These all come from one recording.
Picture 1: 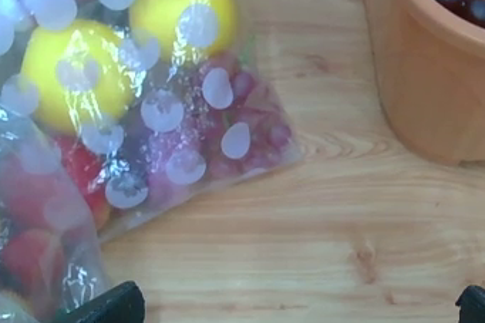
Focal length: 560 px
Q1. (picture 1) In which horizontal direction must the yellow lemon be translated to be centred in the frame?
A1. right

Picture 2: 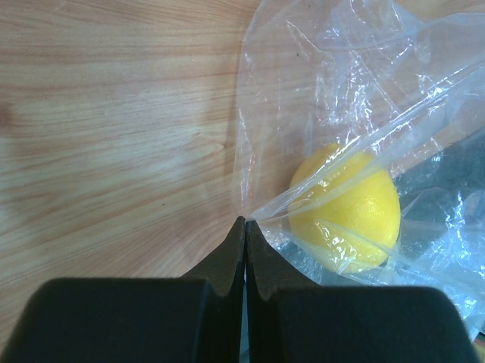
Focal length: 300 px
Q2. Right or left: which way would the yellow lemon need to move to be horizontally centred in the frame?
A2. left

